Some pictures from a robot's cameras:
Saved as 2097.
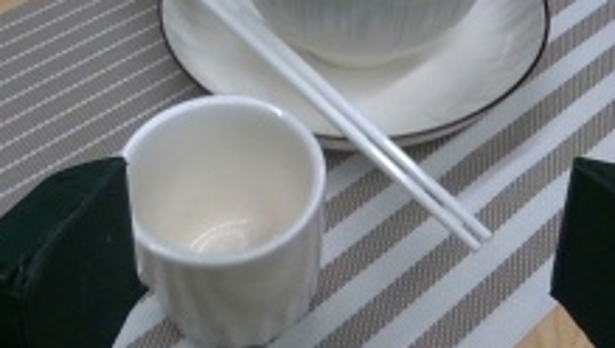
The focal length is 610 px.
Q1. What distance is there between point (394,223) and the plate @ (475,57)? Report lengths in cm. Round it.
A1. 10

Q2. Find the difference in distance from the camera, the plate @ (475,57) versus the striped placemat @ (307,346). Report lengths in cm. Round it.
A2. 8

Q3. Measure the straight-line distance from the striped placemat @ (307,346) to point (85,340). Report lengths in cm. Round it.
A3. 15

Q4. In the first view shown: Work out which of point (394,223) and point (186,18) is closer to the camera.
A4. point (394,223)

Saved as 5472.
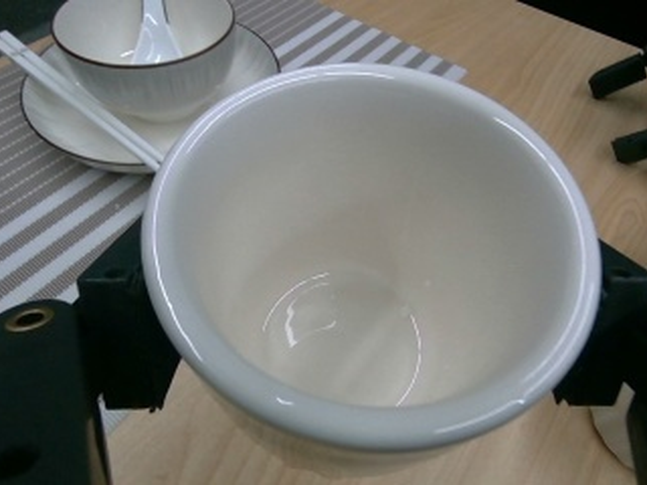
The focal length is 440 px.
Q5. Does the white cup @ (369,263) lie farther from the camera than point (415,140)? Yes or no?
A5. yes

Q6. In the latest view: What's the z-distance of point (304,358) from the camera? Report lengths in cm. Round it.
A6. 12

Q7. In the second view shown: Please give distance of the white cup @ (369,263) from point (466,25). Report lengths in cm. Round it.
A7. 41

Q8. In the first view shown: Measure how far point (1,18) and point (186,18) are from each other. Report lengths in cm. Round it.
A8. 11

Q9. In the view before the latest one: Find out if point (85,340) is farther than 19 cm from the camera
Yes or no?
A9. no

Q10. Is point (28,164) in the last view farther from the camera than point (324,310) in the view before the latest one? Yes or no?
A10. yes

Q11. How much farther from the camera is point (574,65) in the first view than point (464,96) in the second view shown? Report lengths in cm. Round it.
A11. 22

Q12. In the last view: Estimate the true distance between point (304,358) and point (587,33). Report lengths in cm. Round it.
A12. 50

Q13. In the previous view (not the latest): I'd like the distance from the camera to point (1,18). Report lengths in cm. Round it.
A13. 33

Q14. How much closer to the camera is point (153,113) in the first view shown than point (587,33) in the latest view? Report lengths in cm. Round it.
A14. 16

